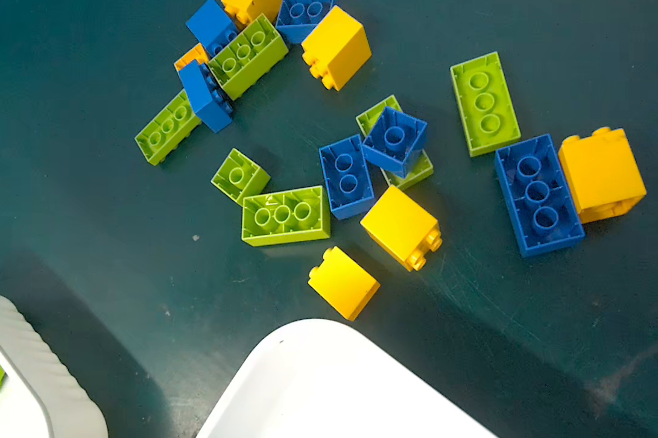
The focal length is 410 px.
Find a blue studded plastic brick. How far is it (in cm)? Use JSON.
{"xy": [342, 156], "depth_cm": 29.0}
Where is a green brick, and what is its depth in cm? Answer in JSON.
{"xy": [479, 78], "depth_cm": 28.3}
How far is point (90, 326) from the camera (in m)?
0.360
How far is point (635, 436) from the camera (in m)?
0.220
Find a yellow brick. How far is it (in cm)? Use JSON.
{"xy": [599, 165], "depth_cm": 22.7}
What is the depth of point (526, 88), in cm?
28.2
